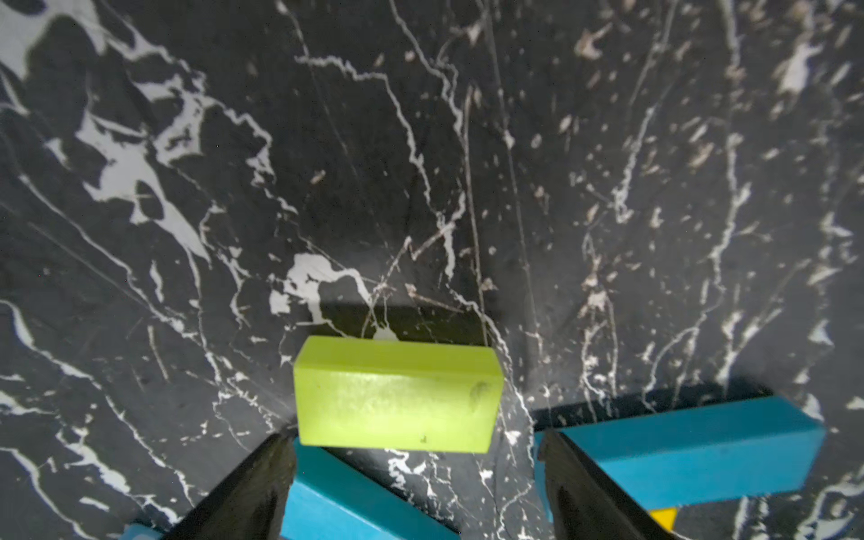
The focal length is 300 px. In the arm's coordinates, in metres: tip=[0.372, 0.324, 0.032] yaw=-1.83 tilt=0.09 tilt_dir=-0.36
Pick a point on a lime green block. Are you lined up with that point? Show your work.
Lime green block: pixel (397, 397)
Going straight down, the gripper lands at: (421, 443)
Error right in the image ≈ -0.007 m
Error up in the image ≈ 0.019 m
Image right, in the arm's axes = (cos(yaw), sin(yaw)) = (cos(-1.83), sin(-1.83)) = (-0.256, -0.967)
Image up, in the arm's axes = (-sin(yaw), cos(yaw)) = (0.967, -0.256)
Move = error right * image right + error up * image up = -0.007 * (-0.256, -0.967) + 0.019 * (0.967, -0.256) = (0.020, 0.002) m
New position = tip + move = (0.372, 0.324) + (0.020, 0.002) = (0.392, 0.326) m
Length of the move = sqrt(0.020^2 + 0.002^2) = 0.02010 m
Lined up (within 0.02 m)? 0.02010 >= 0.02, so no
